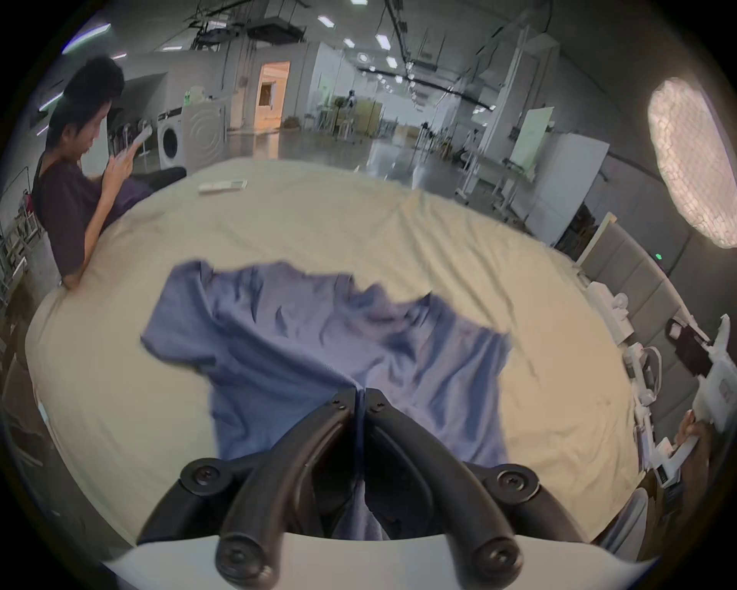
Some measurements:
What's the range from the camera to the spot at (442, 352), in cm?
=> approximately 27.1cm
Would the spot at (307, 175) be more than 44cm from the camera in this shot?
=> yes
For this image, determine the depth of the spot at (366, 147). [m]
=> approximately 4.201m
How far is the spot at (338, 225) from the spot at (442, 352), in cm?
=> approximately 32.9cm
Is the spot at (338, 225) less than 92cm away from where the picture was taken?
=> yes
